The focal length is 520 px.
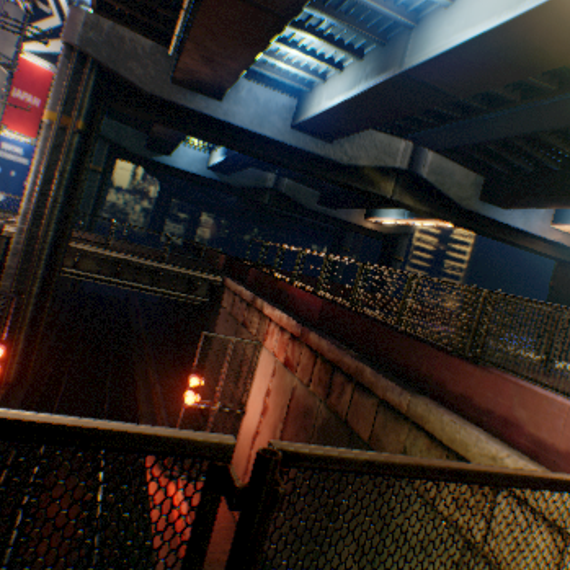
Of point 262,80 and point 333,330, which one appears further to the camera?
point 262,80

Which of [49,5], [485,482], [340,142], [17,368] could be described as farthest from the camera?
[49,5]

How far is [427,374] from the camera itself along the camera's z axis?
9.42 metres

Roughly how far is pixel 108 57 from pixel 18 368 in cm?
1318

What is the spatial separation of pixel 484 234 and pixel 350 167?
1022 centimetres

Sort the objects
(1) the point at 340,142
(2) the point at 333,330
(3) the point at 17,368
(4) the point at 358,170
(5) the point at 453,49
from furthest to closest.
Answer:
(4) the point at 358,170 > (1) the point at 340,142 > (3) the point at 17,368 > (2) the point at 333,330 > (5) the point at 453,49

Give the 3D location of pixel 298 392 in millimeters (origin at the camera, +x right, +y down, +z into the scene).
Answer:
(448, 2963, 14591)

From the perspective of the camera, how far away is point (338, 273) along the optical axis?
7095 centimetres

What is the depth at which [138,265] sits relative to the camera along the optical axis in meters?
26.1

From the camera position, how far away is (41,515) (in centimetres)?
1661

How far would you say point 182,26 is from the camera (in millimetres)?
17333

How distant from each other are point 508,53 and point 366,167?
14.4 m

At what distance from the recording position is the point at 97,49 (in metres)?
21.6

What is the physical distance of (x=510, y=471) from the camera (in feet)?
7.85

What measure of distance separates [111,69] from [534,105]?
17.2 meters

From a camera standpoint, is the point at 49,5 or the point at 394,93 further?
the point at 49,5

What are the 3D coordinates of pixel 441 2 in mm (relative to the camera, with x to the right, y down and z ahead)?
(3909, -6991, 12342)

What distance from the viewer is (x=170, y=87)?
22556mm

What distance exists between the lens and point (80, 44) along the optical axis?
2146cm

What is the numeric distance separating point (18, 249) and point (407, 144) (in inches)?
714

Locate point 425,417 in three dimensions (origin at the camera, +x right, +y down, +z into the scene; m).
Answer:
(2.39, 2.21, 8.59)

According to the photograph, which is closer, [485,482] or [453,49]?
[485,482]

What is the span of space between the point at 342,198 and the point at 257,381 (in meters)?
30.8
